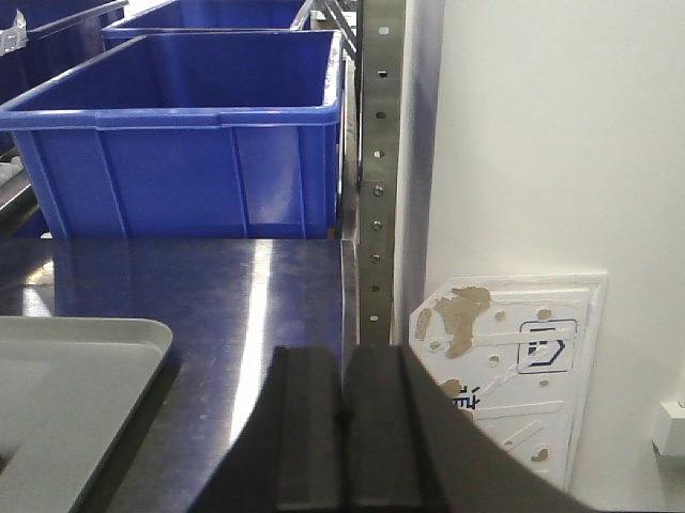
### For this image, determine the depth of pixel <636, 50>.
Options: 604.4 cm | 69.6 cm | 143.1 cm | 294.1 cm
69.6 cm

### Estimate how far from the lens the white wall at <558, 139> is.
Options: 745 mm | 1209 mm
745 mm

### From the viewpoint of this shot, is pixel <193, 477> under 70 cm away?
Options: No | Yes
Yes

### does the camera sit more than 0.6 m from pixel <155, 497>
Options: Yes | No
No

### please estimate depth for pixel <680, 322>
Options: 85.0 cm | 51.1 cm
85.0 cm

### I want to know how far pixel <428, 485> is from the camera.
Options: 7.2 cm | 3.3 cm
7.2 cm

